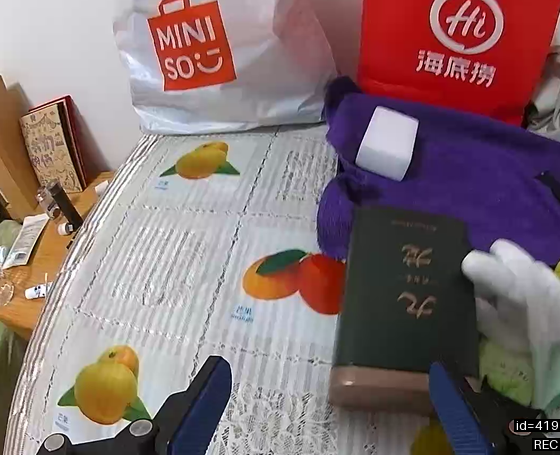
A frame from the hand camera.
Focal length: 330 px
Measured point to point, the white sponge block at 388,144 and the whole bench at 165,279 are two hundred thirty-three millimetres apart.
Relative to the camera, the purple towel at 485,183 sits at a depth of three hundred three millimetres.
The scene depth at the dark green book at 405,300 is one hundred sixty millimetres.
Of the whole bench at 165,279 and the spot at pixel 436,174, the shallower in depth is the whole bench at 165,279.
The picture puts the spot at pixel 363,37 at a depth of three hundred twenty-five millimetres.
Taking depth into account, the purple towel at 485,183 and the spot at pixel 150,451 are three hundred sixty-five millimetres apart.
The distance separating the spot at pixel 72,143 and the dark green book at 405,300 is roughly seven hundred six millimetres.
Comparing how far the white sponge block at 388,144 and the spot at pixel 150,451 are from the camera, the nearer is the spot at pixel 150,451.
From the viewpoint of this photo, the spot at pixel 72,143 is five hundred eighty-five millimetres away.
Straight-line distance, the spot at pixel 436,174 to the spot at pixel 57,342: three hundred ninety-seven millimetres.
